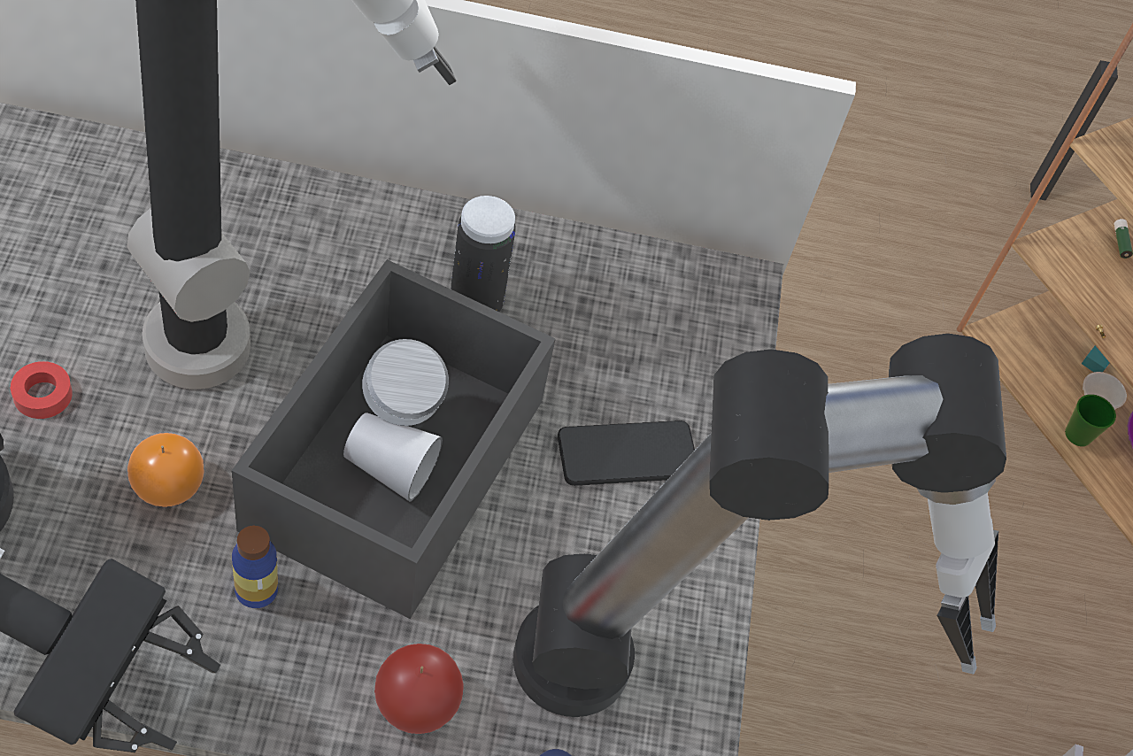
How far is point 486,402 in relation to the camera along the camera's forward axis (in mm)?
1699

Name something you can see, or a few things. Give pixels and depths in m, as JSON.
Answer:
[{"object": "cup", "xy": [393, 453], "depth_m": 1.571}, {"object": "jar", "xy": [484, 250], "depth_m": 1.654}]

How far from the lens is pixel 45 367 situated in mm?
1631

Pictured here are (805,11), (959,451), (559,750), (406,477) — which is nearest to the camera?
(959,451)

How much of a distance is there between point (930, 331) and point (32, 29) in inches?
65.56

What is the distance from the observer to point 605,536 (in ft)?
5.341

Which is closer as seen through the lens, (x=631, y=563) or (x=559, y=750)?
(x=631, y=563)

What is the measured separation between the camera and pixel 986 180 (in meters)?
3.045

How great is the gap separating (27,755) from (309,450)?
2.768 feet

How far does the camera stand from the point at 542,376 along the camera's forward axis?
164.1 cm

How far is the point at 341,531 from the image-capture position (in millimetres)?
1469

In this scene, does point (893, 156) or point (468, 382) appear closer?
point (468, 382)

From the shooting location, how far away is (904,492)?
260.6 centimetres

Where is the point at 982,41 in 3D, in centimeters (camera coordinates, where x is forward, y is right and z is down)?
(327.4, 87.8, -71.0)

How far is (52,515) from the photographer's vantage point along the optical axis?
155.8cm

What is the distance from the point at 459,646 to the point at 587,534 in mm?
187

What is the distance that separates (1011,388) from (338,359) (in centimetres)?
154.2

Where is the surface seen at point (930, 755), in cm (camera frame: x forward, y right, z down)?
(234.5, 55.0, 57.0)
